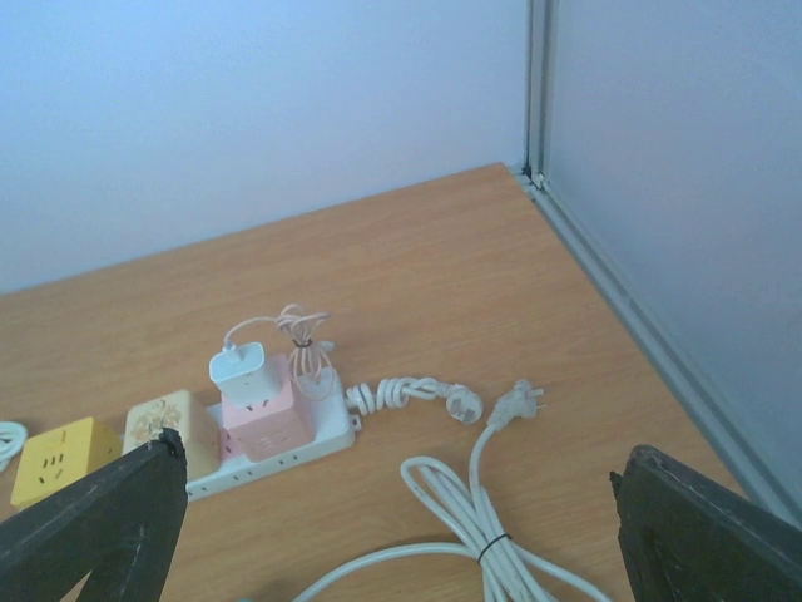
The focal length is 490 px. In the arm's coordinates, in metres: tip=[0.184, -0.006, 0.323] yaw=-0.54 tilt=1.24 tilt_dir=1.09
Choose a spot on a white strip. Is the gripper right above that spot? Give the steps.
White strip: at (328, 435)
Going straight down, the gripper lands: below the picture
Error right in the picture ≈ -0.115 m
Error up in the picture ≈ 0.176 m
Picture right, in the arm's axes = (cos(yaw), sin(yaw)) = (cos(-0.54), sin(-0.54)) = (0.858, -0.514)
Picture up, in the arm's axes = (-sin(yaw), cos(yaw)) = (0.514, 0.858)
Move = error right × picture right + error up × picture up = -0.115 × (0.858, -0.514) + 0.176 × (0.514, 0.858) = (-0.008, 0.210) m
Goal = tip + move = (0.184, -0.006) + (-0.008, 0.210) = (0.176, 0.204) m
Distance to move = √((-0.008)² + 0.210²) = 0.210 m
Lined up (within 0.02 m)? 0.210 ≥ 0.02, so no
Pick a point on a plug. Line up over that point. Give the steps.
Plug: at (525, 399)
Going straight down, the gripper lands: below the picture
Error right in the picture ≈ 0.059 m
Error up in the picture ≈ 0.197 m
Picture right, in the arm's axes = (cos(yaw), sin(yaw)) = (cos(-0.54), sin(-0.54)) = (0.858, -0.514)
Picture up, in the arm's axes = (-sin(yaw), cos(yaw)) = (0.514, 0.858)
Move = error right × picture right + error up × picture up = 0.059 × (0.858, -0.514) + 0.197 × (0.514, 0.858) = (0.152, 0.139) m
Goal = tip + move = (0.184, -0.006) + (0.152, 0.139) = (0.336, 0.133) m
Distance to move = √(0.152² + 0.139²) = 0.206 m
Already lined up (within 0.02 m)? 0.206 ≥ 0.02, so no
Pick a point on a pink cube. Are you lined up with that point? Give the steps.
Pink cube: at (265, 408)
Going straight down, the gripper lands: below the picture
Error right in the picture ≈ -0.149 m
Error up in the picture ≈ 0.169 m
Picture right, in the arm's axes = (cos(yaw), sin(yaw)) = (cos(-0.54), sin(-0.54)) = (0.858, -0.514)
Picture up, in the arm's axes = (-sin(yaw), cos(yaw)) = (0.514, 0.858)
Move = error right × picture right + error up × picture up = -0.149 × (0.858, -0.514) + 0.169 × (0.514, 0.858) = (-0.041, 0.222) m
Goal = tip + move = (0.184, -0.006) + (-0.041, 0.222) = (0.143, 0.216) m
Distance to move = √((-0.041)² + 0.222²) = 0.226 m
Lined up (within 0.02 m)? 0.226 ≥ 0.02, so no
